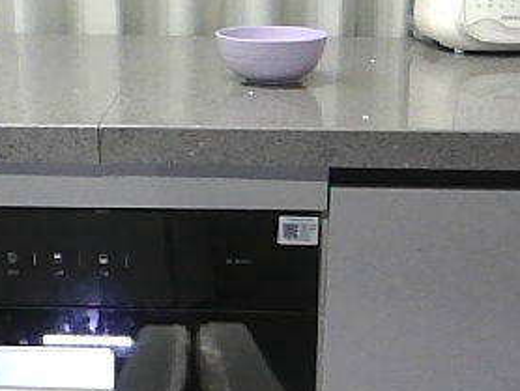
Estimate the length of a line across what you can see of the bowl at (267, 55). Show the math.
Physical span ≈ 11.6 cm
Endpoints: (221, 55), (320, 55)
Apparent span = 320 − 221 = 99 px
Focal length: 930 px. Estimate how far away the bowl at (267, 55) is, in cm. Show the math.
Distance from the camera = focal length × physical span ÷ apparent span = 930 × 11.6 ÷ 99 = 109.0 cm
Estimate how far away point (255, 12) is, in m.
1.51
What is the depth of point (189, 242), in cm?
95.5
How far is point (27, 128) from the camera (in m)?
0.91
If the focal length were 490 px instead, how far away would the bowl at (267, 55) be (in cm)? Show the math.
Distance from the camera = focal length × physical span ÷ apparent span = 490 × 11.6 ÷ 99 = 57.4 cm
